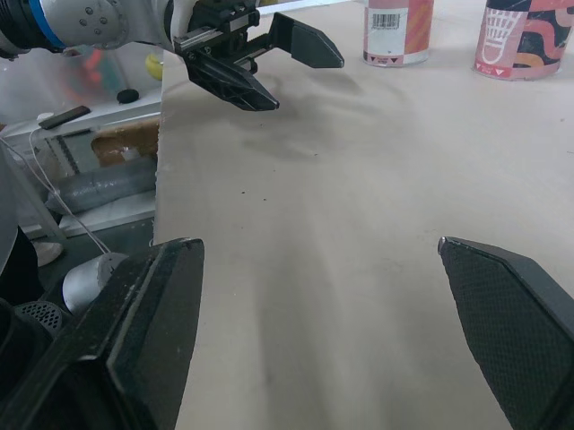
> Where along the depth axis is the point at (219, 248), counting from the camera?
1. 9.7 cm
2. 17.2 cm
2
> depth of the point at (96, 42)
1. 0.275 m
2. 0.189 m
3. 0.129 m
1
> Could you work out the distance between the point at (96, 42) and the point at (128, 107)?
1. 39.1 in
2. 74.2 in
1
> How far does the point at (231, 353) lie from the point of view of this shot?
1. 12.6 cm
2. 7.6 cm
1
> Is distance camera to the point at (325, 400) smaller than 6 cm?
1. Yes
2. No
2
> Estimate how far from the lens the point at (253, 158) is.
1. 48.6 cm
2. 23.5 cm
2
